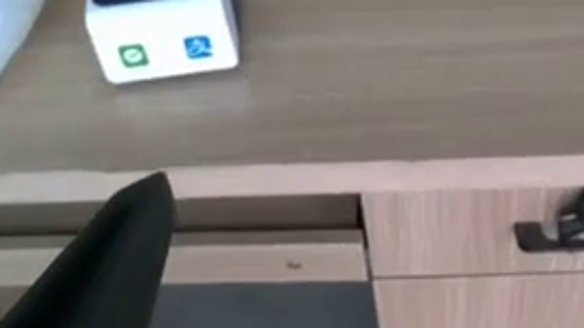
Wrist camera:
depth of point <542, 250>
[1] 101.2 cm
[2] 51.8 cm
[2] 51.8 cm
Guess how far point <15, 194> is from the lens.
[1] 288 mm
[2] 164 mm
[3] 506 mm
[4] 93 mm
[3] 506 mm
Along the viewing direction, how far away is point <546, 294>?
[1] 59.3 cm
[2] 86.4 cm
[1] 59.3 cm
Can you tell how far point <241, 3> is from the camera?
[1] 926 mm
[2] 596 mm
[2] 596 mm
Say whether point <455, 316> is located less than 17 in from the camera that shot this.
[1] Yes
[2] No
[2] No
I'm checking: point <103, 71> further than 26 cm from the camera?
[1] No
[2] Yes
[2] Yes
